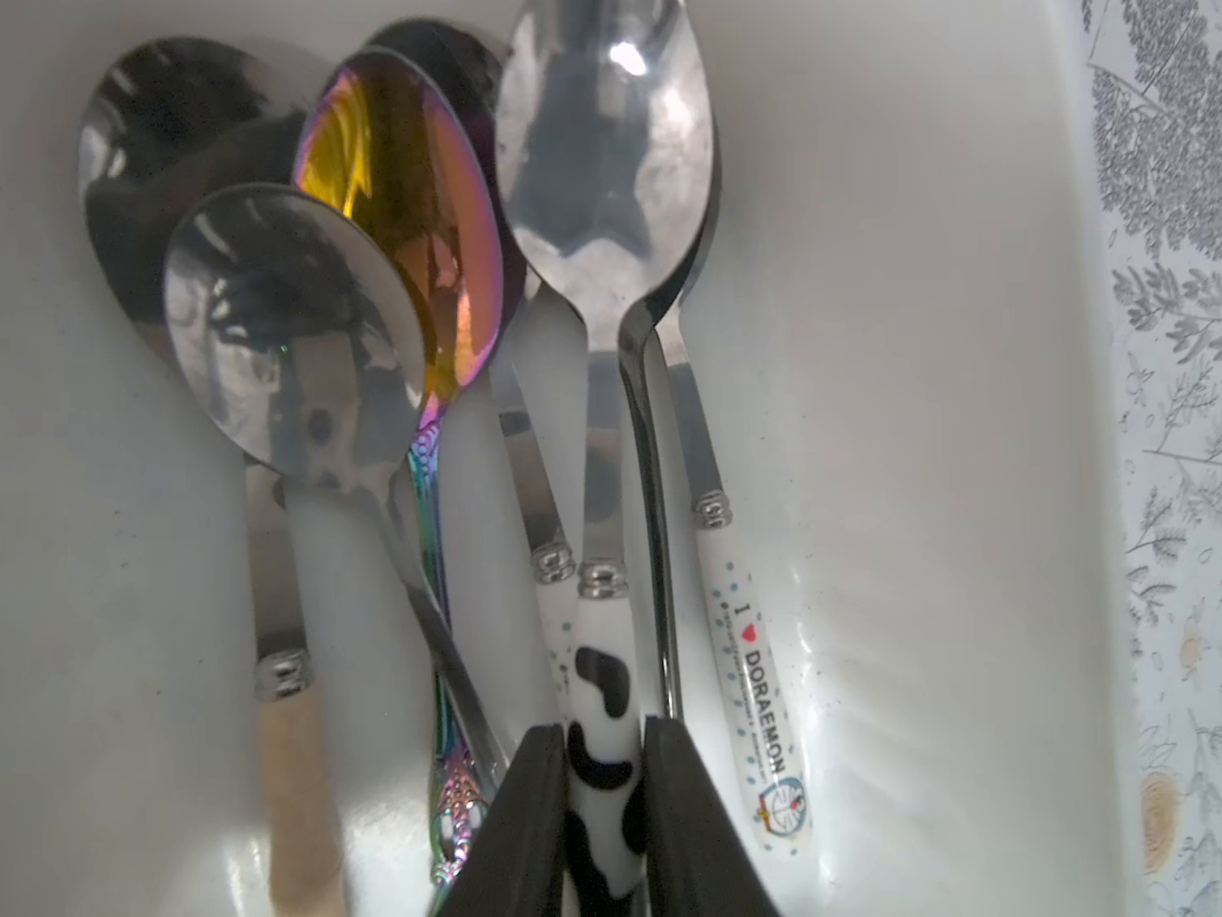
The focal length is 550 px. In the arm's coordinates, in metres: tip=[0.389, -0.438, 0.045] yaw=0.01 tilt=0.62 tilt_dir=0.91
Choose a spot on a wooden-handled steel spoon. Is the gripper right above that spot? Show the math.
Wooden-handled steel spoon: pixel (298, 743)
Going straight down, the gripper lands at: (549, 682)
Offset right in the picture ≈ -0.048 m
Offset up in the picture ≈ -0.002 m
Picture right, in the arm's axes = (cos(yaw), sin(yaw)) = (cos(0.01), sin(0.01)) = (1.000, 0.010)
Picture up, in the arm's axes = (-sin(yaw), cos(yaw)) = (-0.010, 1.000)
Move = offset right * picture right + offset up * picture up = -0.048 * (1.000, 0.010) + (-0.002) * (-0.010, 1.000) = (-0.048, -0.002) m
New position = tip + move = (0.389, -0.438) + (-0.048, -0.002) = (0.341, -0.440) m
Distance to move = sqrt((-0.048)^2 + (-0.002)^2) = 0.048 m
Lined up (within 0.02 m)? 0.048 >= 0.02, so no
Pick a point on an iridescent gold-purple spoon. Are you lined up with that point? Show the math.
Iridescent gold-purple spoon: pixel (399, 213)
Going straight down, the gripper lands at: (549, 682)
Offset right in the picture ≈ -0.031 m
Offset up in the picture ≈ 0.086 m
Picture right, in the arm's axes = (cos(yaw), sin(yaw)) = (cos(0.01), sin(0.01)) = (1.000, 0.010)
Picture up, in the arm's axes = (-sin(yaw), cos(yaw)) = (-0.010, 1.000)
Move = offset right * picture right + offset up * picture up = -0.031 * (1.000, 0.010) + 0.086 * (-0.010, 1.000) = (-0.032, 0.086) m
New position = tip + move = (0.389, -0.438) + (-0.032, 0.086) = (0.357, -0.352) m
Distance to move = sqrt((-0.032)^2 + 0.086^2) = 0.092 m
Lined up (within 0.02 m)? 0.092 >= 0.02, so no
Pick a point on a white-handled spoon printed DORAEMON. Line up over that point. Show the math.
White-handled spoon printed DORAEMON: pixel (751, 686)
Going straight down, the gripper lands at: (549, 682)
Offset right in the picture ≈ 0.050 m
Offset up in the picture ≈ -0.007 m
Picture right, in the arm's axes = (cos(yaw), sin(yaw)) = (cos(0.01), sin(0.01)) = (1.000, 0.010)
Picture up, in the arm's axes = (-sin(yaw), cos(yaw)) = (-0.010, 1.000)
Move = offset right * picture right + offset up * picture up = 0.050 * (1.000, 0.010) + (-0.007) * (-0.010, 1.000) = (0.050, -0.007) m
New position = tip + move = (0.389, -0.438) + (0.050, -0.007) = (0.439, -0.445) m
Distance to move = sqrt(0.050^2 + (-0.007)^2) = 0.050 m
Lined up before moving (within 0.02 m)? 0.050 >= 0.02, so no
